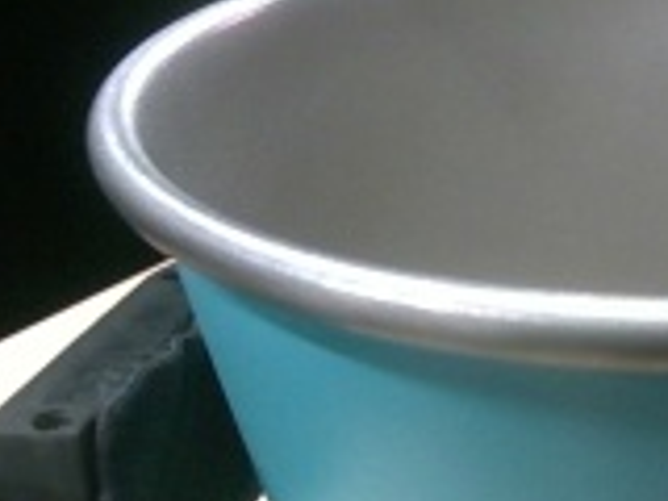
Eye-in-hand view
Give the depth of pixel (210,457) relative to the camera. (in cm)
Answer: It's 8.3 cm away.
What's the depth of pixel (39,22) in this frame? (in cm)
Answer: About 114.0 cm.
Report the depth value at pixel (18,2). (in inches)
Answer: It's roughly 44.0 in from the lens.
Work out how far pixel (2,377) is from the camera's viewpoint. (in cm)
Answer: Around 50.0 cm.
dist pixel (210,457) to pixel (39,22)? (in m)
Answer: Estimated: 1.139 m.
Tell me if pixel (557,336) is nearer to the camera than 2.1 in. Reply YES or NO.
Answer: YES
